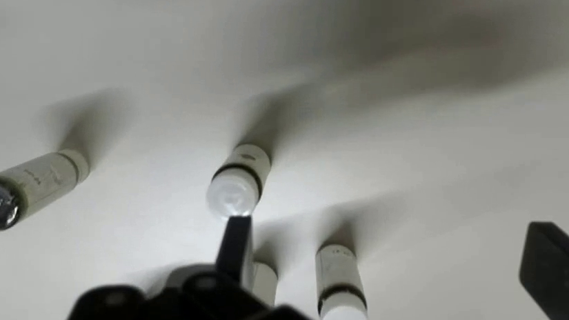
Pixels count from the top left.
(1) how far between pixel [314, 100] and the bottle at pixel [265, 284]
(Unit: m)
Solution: 0.105
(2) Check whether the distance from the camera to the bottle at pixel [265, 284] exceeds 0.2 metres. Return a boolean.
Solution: true
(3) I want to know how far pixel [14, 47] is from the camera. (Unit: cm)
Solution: 28.3
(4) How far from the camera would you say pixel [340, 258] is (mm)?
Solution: 274
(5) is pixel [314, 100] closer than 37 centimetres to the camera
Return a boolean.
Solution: true
